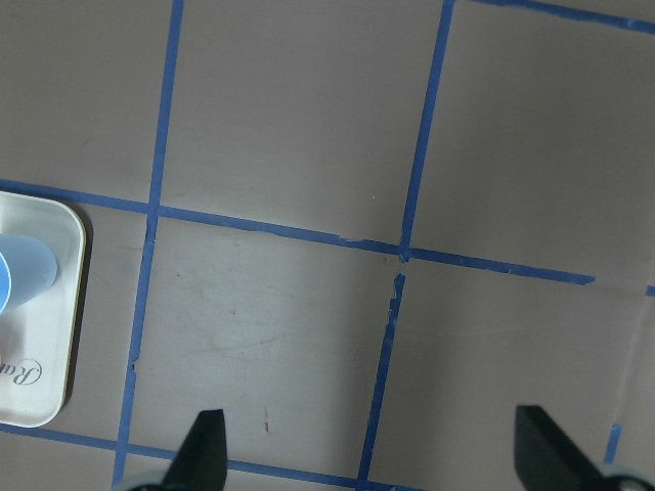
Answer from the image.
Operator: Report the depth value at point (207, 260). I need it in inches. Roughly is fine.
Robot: approximately 18 inches
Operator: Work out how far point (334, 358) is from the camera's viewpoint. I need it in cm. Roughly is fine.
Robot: approximately 46 centimetres
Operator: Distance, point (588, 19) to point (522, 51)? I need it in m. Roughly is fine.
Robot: approximately 0.07 metres
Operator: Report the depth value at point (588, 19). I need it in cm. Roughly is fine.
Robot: approximately 43 centimetres
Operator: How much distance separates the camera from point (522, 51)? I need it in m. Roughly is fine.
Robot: approximately 0.43 metres
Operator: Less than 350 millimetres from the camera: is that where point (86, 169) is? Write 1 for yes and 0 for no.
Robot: 0
